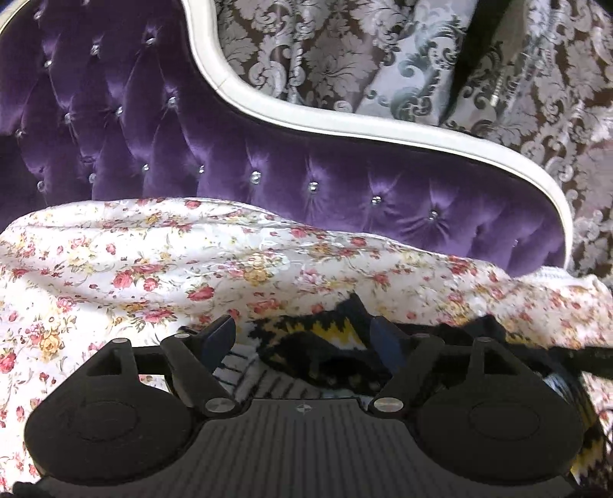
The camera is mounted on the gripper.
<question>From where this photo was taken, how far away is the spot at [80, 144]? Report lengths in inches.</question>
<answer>Somewhere near 13.2 in.</answer>
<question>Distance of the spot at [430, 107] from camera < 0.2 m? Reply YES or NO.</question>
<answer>NO.</answer>
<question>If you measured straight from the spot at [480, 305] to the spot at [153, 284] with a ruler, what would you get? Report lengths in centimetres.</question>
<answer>Around 38.1 cm.</answer>
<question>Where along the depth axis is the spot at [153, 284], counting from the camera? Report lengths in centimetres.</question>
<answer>About 24.9 cm.</answer>
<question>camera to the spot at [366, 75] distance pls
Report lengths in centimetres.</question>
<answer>Approximately 35.6 cm.</answer>
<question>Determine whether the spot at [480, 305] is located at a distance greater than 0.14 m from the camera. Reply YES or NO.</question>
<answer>YES.</answer>
